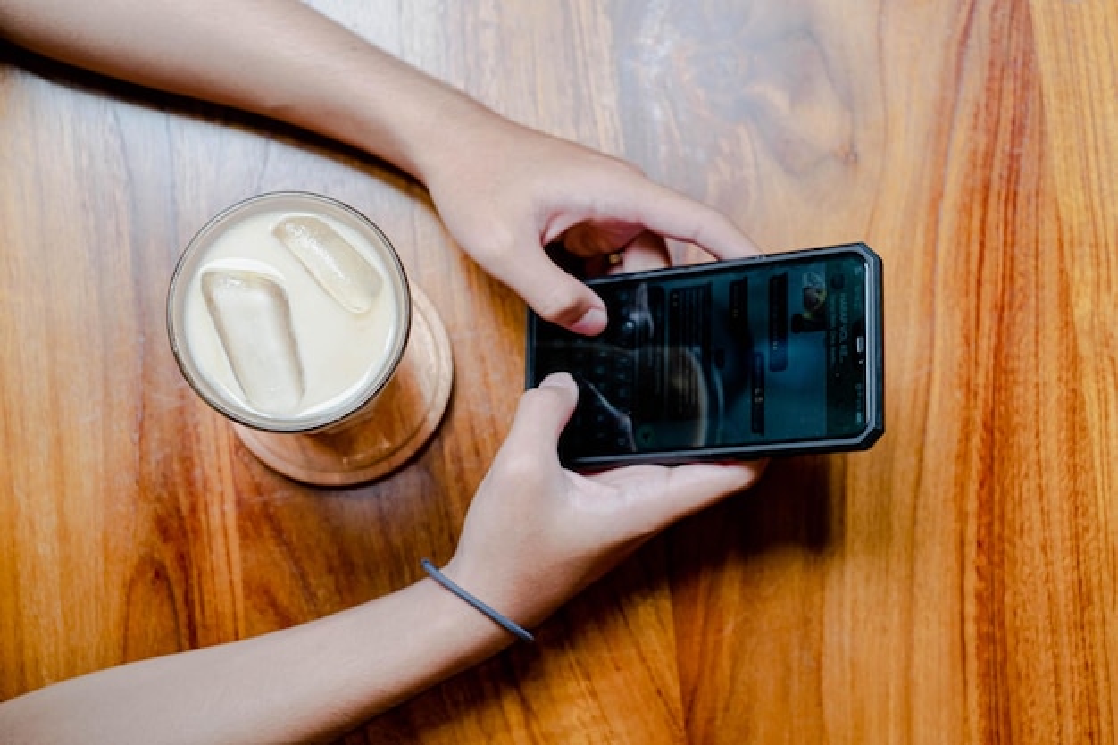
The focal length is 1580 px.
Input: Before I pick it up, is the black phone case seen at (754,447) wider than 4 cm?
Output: Yes.
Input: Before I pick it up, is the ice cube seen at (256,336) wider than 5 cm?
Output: No.
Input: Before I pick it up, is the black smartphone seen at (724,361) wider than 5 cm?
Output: Yes.
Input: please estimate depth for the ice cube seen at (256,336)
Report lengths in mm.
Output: Somewhere near 671 mm.
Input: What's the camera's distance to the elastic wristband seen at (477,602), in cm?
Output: 70.6 cm, roughly.
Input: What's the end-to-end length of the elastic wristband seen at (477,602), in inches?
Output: 2.4 in, roughly.
